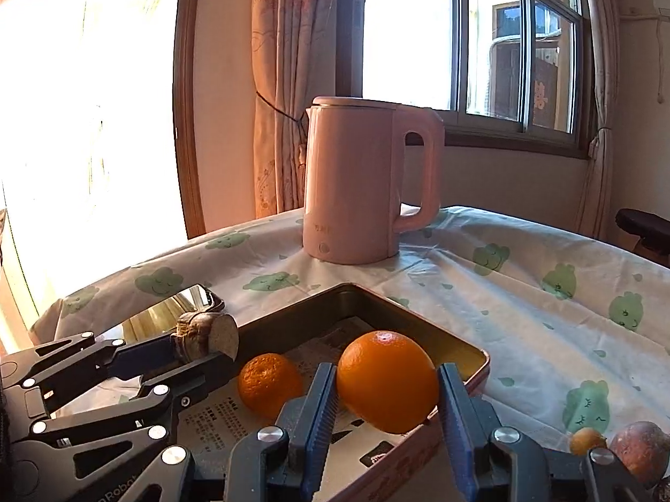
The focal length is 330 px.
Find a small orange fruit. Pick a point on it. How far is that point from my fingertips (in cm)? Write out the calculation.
Where the fingertips would meet: at (387, 376), depth ≈ 12.9 cm
Small orange fruit: at (385, 375), depth ≈ 10.2 cm
Forward = object depth - fingertip depth = 10.2 - 12.9 = -2.7 cm
Right of the fingertips ≈ -0.1 cm
Down from the fingertips ≈ -0.8 cm
Total distance = √(forward² + right² + down²) = √((-2.7)² + (-0.1)² + (-0.8)²) = 2.8 cm
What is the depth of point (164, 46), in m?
0.64
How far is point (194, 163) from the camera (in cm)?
86.1
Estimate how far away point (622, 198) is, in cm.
189.2
